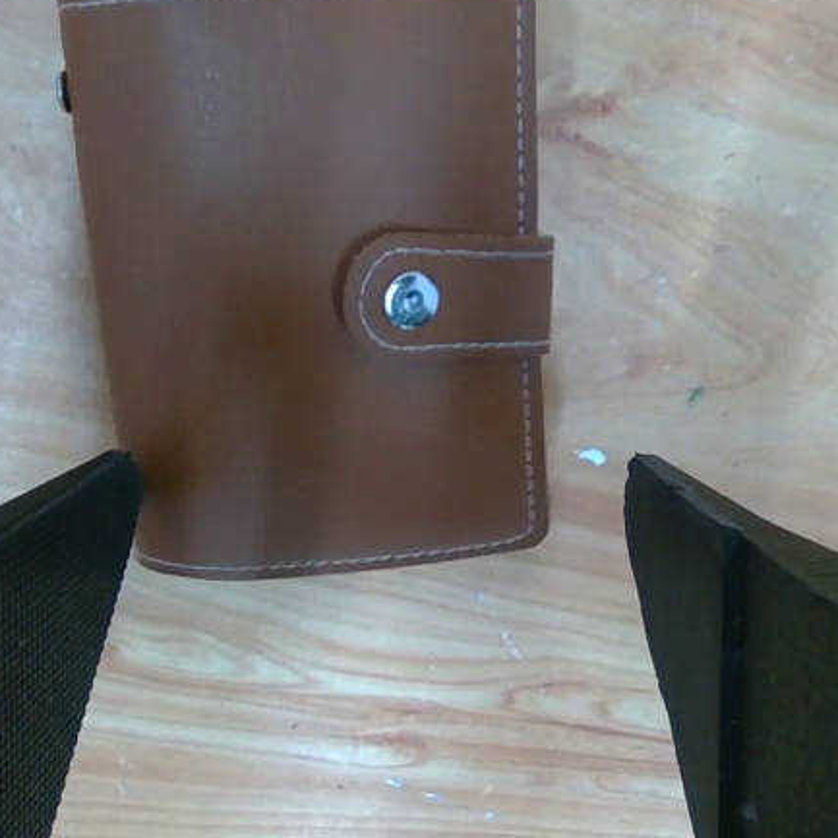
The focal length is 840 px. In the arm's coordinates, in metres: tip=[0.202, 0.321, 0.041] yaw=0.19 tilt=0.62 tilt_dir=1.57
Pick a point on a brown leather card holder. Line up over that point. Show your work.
Brown leather card holder: at (304, 93)
Spot straight below the gripper: (381, 478)
Gap right in the picture: about -0.012 m
Gap up in the picture: about 0.065 m
Picture right, in the arm's axes = (cos(yaw), sin(yaw)) = (cos(0.19), sin(0.19)) = (0.982, 0.189)
Picture up, in the arm's axes = (-sin(yaw), cos(yaw)) = (-0.189, 0.982)
Move = gap right * picture right + gap up * picture up = -0.012 * (0.982, 0.189) + 0.065 * (-0.189, 0.982) = (-0.024, 0.062) m
Target = tip + move = (0.202, 0.321) + (-0.024, 0.062) = (0.178, 0.383) m
Distance to move = sqrt((-0.024)^2 + 0.062^2) = 0.066 m
Lined up to begin with (within 0.02 m)? 0.066 >= 0.02, so no
